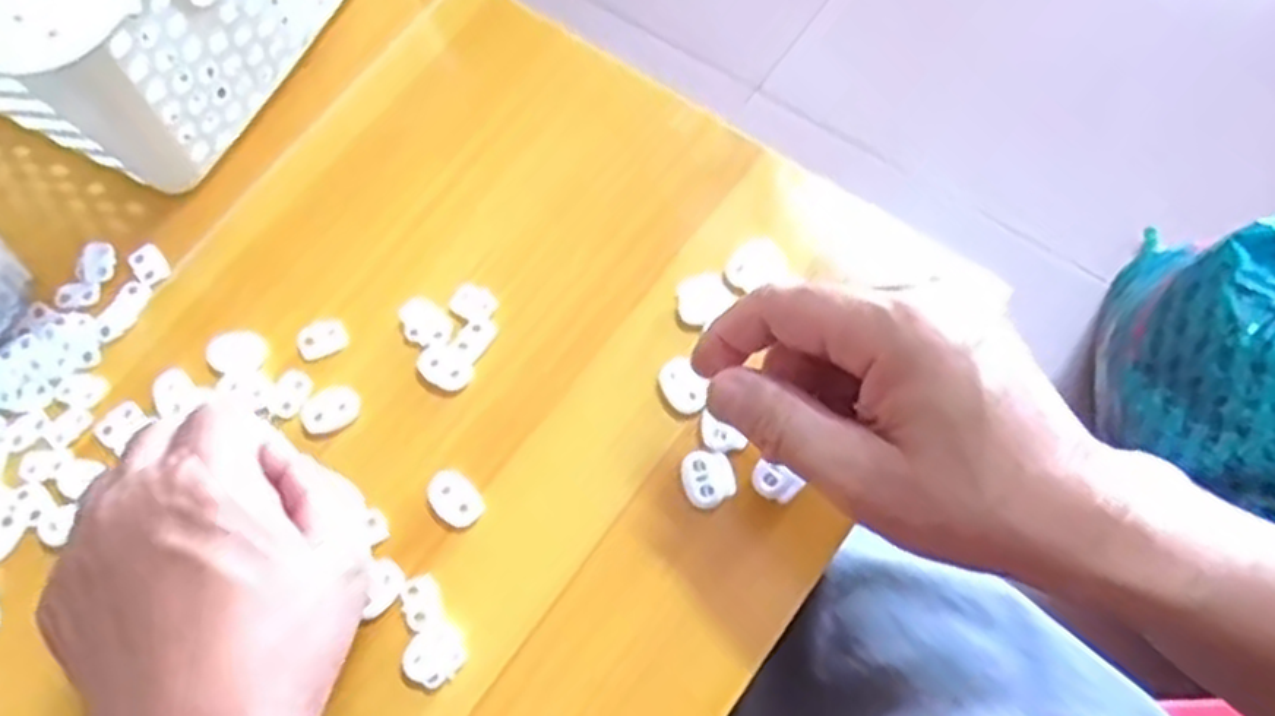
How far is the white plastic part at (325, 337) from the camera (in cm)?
42.0
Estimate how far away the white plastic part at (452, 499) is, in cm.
39.3
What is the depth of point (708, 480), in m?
0.39
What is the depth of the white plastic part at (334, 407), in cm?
40.9
